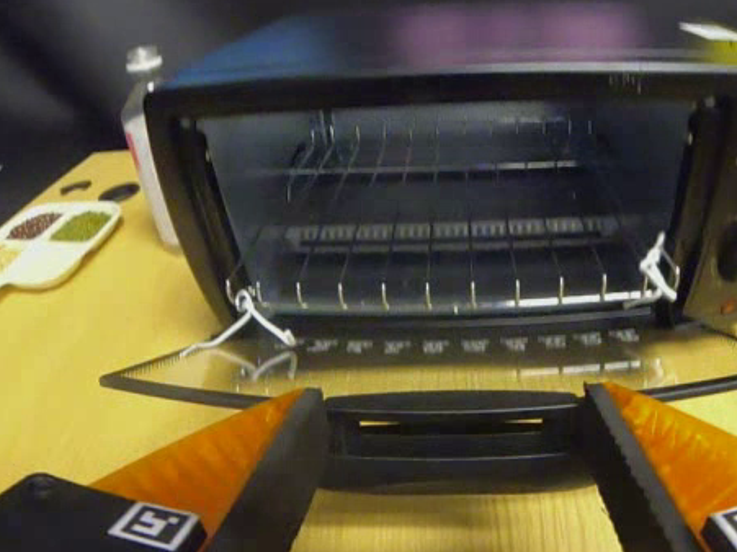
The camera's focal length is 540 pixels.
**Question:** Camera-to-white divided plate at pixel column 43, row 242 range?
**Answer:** 46.6 cm.

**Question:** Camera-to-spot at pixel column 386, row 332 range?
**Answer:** 29.6 cm.

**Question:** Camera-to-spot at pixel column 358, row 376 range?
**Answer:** 30.4 cm.

